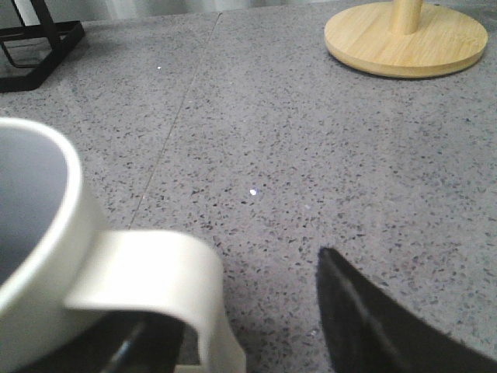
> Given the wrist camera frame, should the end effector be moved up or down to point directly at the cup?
up
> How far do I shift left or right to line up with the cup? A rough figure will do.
left by 0.03m
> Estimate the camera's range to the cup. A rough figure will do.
0.07m
